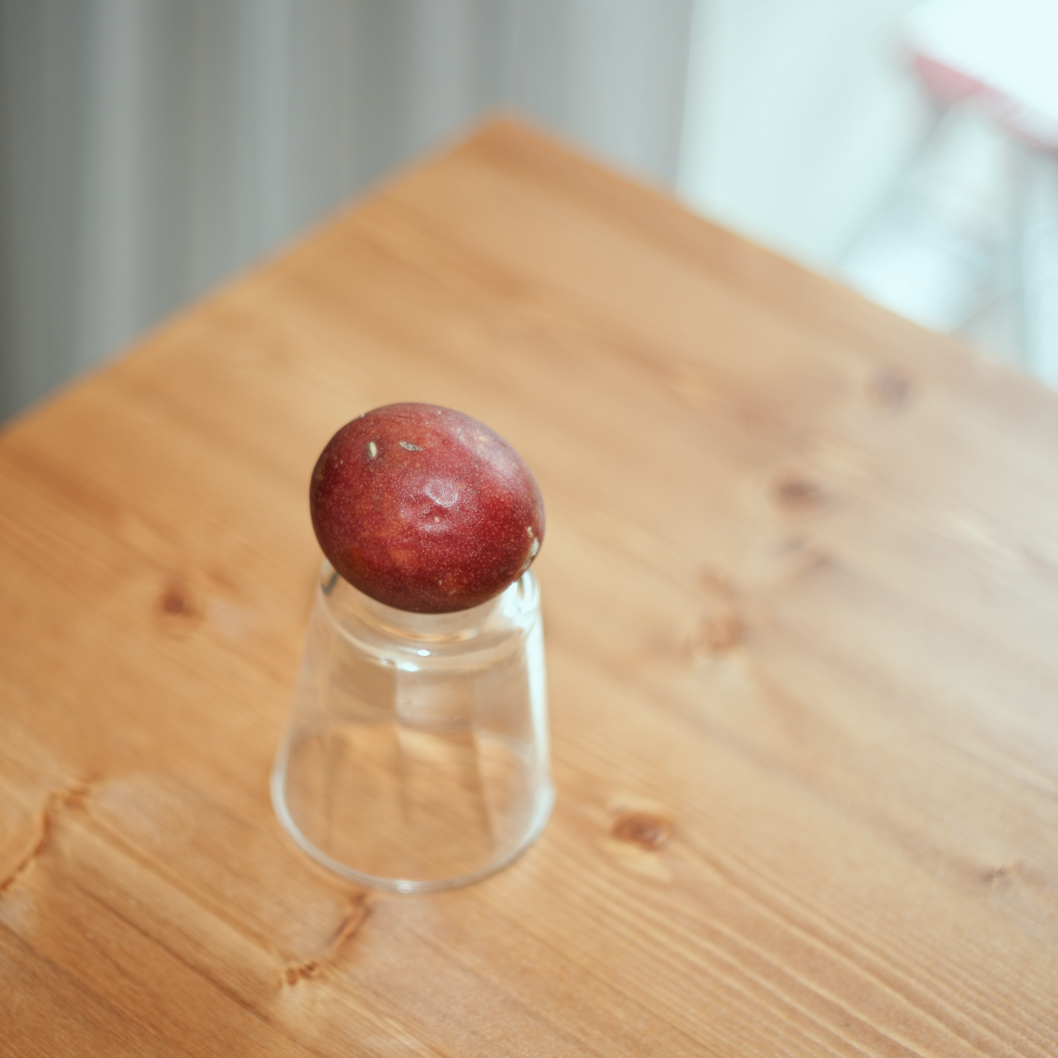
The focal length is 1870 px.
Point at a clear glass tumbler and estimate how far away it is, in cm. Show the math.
Position in the image: (418, 737)
Opposite edges: (377, 887), (526, 572)
Size in pixels = sqrt((526 - 377)**2 + (887 - 572)**2) = 348 px
Physical size ~ 9.2 cm
Depth = focal length * physical size / size in pixels = 1870 * 9.2 / 348 = 49.4 cm
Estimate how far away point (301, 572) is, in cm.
56.1
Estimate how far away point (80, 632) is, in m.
0.54
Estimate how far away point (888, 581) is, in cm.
57.6
